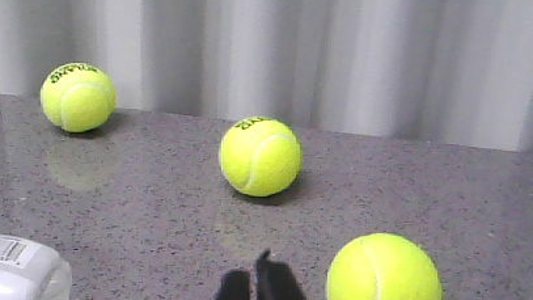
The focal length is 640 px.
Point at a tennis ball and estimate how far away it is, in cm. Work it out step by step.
Position in the image: (383, 281)
Edges: (326, 291), (441, 291)
Span in pixels = 441 - 326 = 115 px
Real span ~ 6.5 cm
Distance from the camera = focal length * real span / span in pixels = 640 * 6.5 / 115 = 36.2 cm
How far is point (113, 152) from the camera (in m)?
0.59
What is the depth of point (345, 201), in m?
0.54
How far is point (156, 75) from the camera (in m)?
0.67
